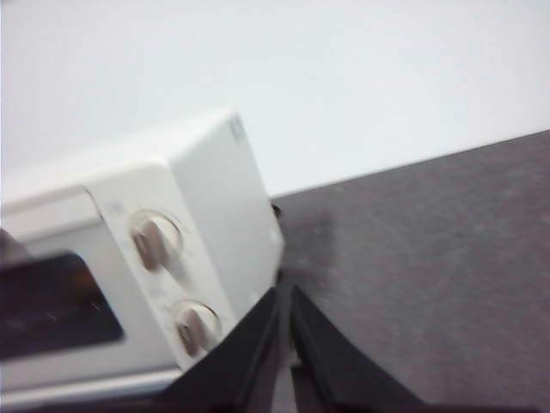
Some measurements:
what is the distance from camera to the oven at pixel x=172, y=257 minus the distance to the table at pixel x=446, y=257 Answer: -14.4 cm
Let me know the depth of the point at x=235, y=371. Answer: 7.4 cm
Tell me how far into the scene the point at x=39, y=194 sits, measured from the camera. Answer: 26.9 cm
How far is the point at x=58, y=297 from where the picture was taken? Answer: 31.4 cm
